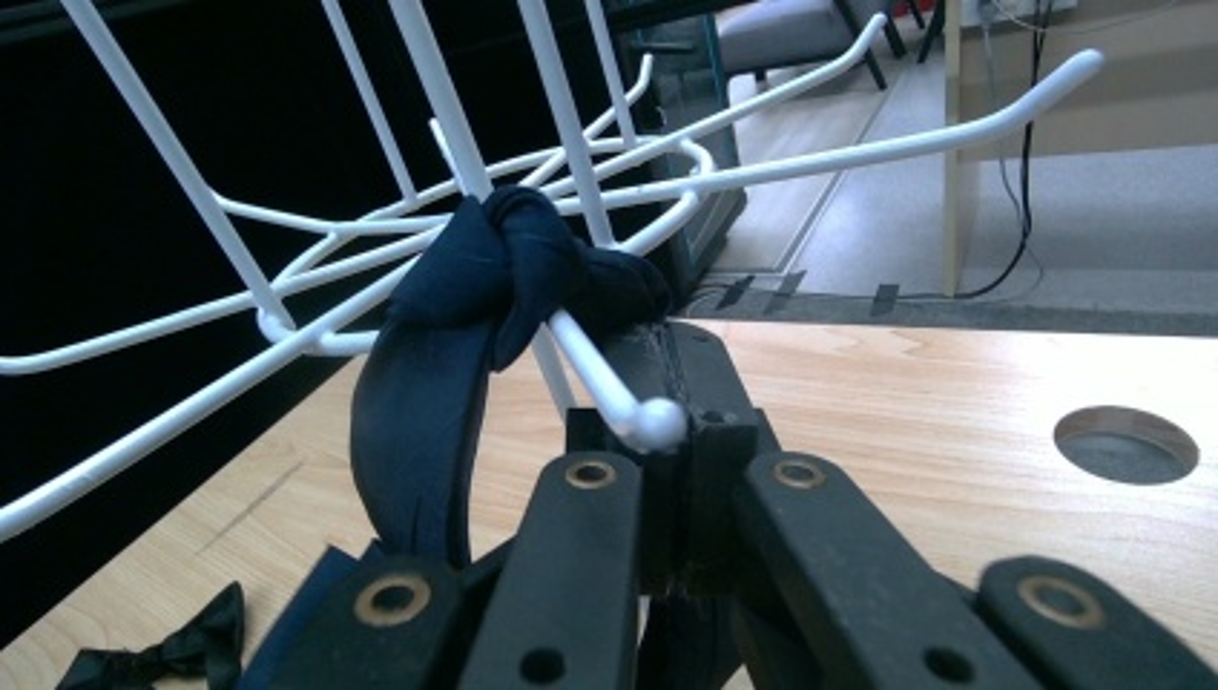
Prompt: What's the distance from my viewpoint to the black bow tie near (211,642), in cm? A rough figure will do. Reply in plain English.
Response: Looking through the camera, the black bow tie near (211,642) is about 31 cm away.

